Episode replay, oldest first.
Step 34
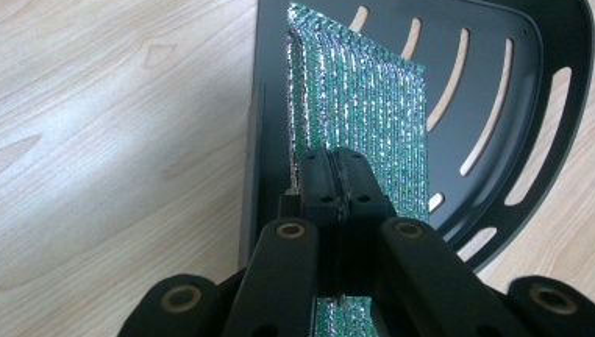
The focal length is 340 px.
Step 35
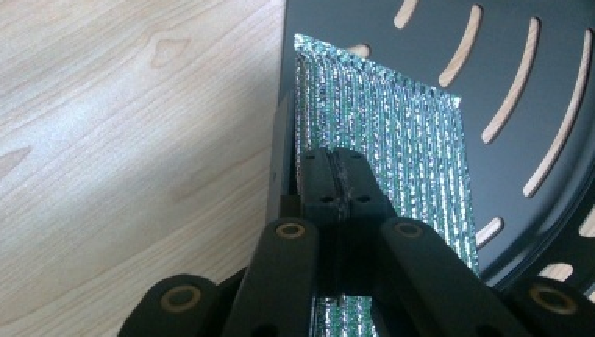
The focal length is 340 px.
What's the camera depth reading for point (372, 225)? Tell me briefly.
The depth at point (372, 225) is 0.082 m.
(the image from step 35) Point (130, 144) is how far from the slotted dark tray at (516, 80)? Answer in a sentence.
The slotted dark tray at (516, 80) and point (130, 144) sit about 0.213 m from each other.
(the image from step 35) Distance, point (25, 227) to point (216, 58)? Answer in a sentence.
The segment joining point (25, 227) and point (216, 58) has a length of 0.111 m.
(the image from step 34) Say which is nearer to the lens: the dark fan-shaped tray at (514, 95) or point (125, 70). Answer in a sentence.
In the comparison between the dark fan-shaped tray at (514, 95) and point (125, 70), the closer to the camera is point (125, 70).
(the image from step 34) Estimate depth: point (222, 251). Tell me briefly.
From the lens, point (222, 251) is about 0.188 m away.
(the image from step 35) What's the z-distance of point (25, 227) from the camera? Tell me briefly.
Point (25, 227) sits 0.144 m from the camera.
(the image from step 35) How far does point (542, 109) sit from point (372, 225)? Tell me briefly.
From point (372, 225) to point (542, 109) it is 0.180 m.
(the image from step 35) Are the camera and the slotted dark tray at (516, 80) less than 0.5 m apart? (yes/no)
Yes.
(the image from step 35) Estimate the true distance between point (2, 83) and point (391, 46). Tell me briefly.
The estimated distance from point (391, 46) to point (2, 83) is 0.184 m.
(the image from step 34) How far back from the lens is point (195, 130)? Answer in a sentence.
The estimated depth of point (195, 130) from the camera is 0.191 m.
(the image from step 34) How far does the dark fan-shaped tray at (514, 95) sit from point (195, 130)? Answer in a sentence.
A string stretched from point (195, 130) to the dark fan-shaped tray at (514, 95) would measure 0.229 m.
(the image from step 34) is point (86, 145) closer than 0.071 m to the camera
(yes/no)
No.
